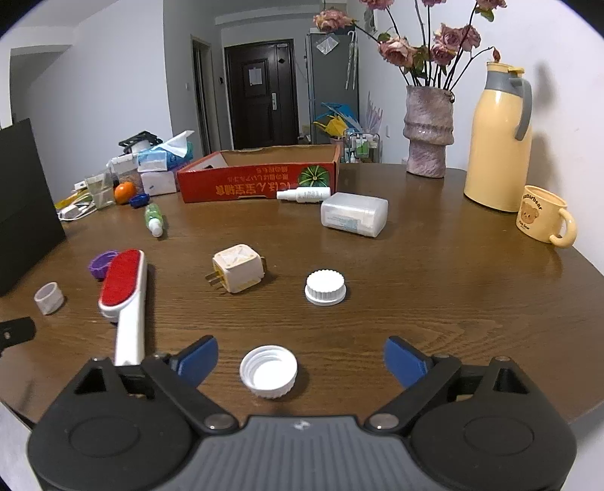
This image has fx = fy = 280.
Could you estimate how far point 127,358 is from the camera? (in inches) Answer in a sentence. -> Looking through the camera, point 127,358 is about 7.5 in away.
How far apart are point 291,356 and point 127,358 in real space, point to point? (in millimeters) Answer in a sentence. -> Between point 291,356 and point 127,358, the distance is 136 mm.
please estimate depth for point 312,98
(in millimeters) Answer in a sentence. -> In camera coordinates, point 312,98 has a depth of 2700 mm.
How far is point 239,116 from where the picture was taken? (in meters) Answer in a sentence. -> The z-distance from the camera to point 239,116 is 4.252 m.
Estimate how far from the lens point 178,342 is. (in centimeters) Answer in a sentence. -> Measured from the camera, point 178,342 is 23.8 cm away.
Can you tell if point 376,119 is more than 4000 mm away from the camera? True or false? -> False
